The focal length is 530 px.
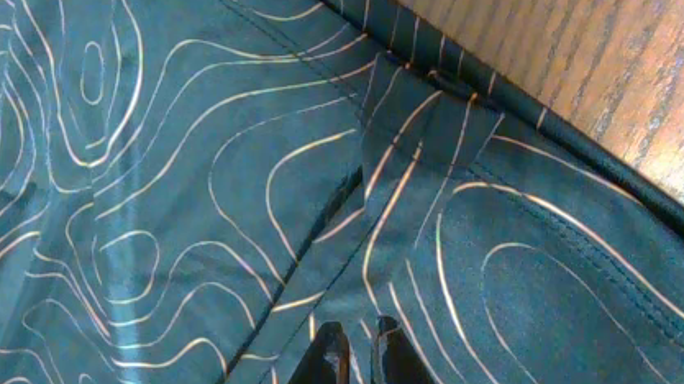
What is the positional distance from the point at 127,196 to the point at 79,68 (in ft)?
0.192

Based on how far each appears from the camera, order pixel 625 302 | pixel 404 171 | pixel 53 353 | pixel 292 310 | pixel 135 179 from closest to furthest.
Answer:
1. pixel 625 302
2. pixel 404 171
3. pixel 292 310
4. pixel 135 179
5. pixel 53 353

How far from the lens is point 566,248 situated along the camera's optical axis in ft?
0.453

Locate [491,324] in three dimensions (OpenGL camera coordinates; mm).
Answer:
(43, -38, -155)

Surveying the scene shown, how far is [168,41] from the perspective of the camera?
19.8 cm

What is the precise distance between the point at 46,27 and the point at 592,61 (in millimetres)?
223

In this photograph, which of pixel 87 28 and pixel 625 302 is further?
pixel 87 28

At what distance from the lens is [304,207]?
7.18 inches

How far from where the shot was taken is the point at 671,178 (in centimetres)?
12.3

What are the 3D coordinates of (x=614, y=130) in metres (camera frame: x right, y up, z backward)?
(0.066, 0.015, -0.126)

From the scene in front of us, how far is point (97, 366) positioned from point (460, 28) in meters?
0.247

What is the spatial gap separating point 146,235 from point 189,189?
0.038 m

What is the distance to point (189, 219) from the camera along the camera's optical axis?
21.7 cm

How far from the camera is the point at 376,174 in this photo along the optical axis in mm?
161

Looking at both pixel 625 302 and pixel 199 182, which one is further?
pixel 199 182

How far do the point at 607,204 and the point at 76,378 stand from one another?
0.917 feet

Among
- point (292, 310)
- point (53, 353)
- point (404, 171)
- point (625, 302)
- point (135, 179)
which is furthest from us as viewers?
point (53, 353)

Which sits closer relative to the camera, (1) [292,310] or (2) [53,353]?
(1) [292,310]

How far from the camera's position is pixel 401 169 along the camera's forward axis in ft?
0.512

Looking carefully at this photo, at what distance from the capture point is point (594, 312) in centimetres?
13.8

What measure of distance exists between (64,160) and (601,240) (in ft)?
0.750

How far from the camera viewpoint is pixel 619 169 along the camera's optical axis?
5.00 inches

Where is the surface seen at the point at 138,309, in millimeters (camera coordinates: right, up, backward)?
(-93, -54, -249)
